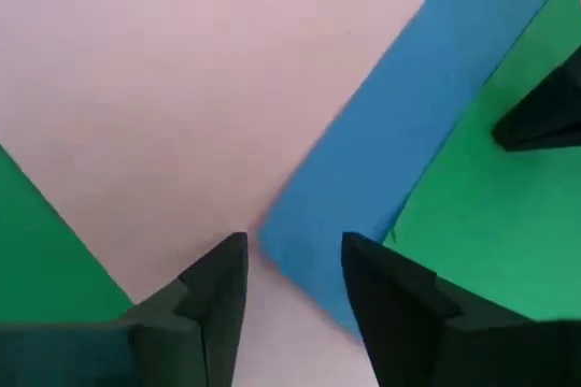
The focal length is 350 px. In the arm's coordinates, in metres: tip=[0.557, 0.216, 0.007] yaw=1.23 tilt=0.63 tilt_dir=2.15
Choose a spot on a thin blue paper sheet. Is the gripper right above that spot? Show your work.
Thin blue paper sheet: pixel (393, 171)
Spot straight below the gripper: (283, 253)
Error right in the image ~ 0.050 m
Error up in the image ~ 0.033 m
Image right, in the arm's axes = (cos(yaw), sin(yaw)) = (cos(1.23), sin(1.23)) = (0.334, 0.942)
Image up, in the arm's axes = (-sin(yaw), cos(yaw)) = (-0.942, 0.334)
Move = error right * image right + error up * image up = 0.050 * (0.334, 0.942) + 0.033 * (-0.942, 0.334) = (-0.014, 0.058) m
New position = tip + move = (0.557, 0.216) + (-0.014, 0.058) = (0.543, 0.274) m
Length of the move = sqrt((-0.014)**2 + 0.058**2) = 0.060 m
Lined up (within 0.02 m)? 0.060 >= 0.02, so no
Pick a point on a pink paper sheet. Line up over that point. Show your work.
Pink paper sheet: pixel (157, 119)
Spot straight below the gripper: (283, 253)
Error right in the image ~ -0.043 m
Error up in the image ~ 0.039 m
Image right, in the arm's axes = (cos(yaw), sin(yaw)) = (cos(1.23), sin(1.23)) = (0.334, 0.942)
Image up, in the arm's axes = (-sin(yaw), cos(yaw)) = (-0.942, 0.334)
Move = error right * image right + error up * image up = -0.043 * (0.334, 0.942) + 0.039 * (-0.942, 0.334) = (-0.051, -0.027) m
New position = tip + move = (0.557, 0.216) + (-0.051, -0.027) = (0.506, 0.189) m
Length of the move = sqrt((-0.051)**2 + (-0.027)**2) = 0.058 m
Lined up already (within 0.02 m)? 0.058 >= 0.02, so no
